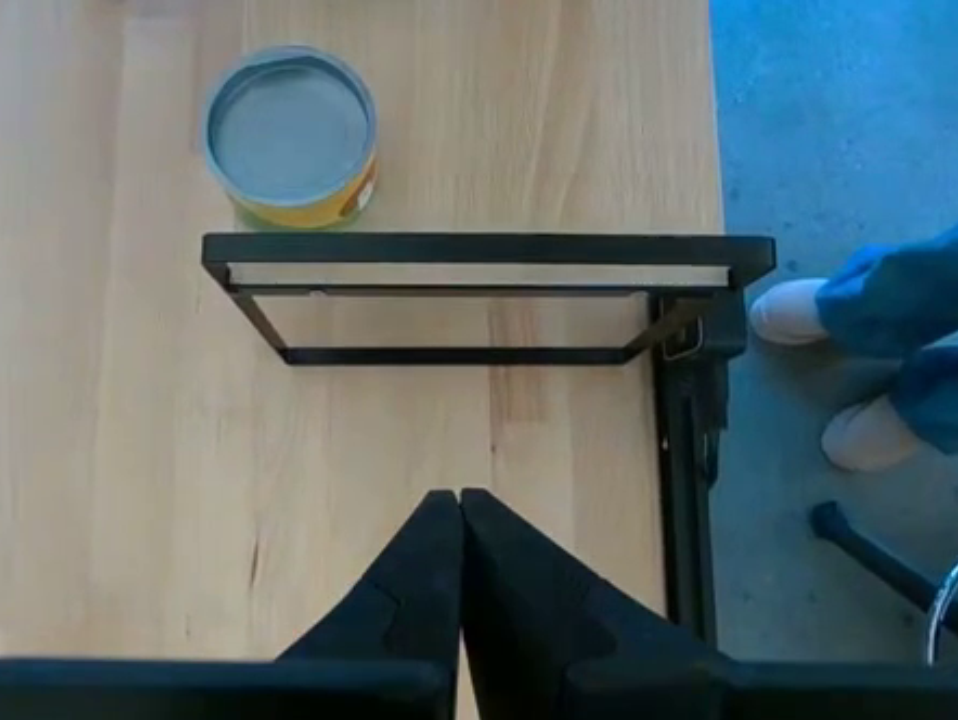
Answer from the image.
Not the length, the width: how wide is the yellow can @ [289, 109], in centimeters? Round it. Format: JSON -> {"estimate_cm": 6}
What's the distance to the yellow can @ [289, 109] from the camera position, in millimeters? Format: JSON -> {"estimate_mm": 263}
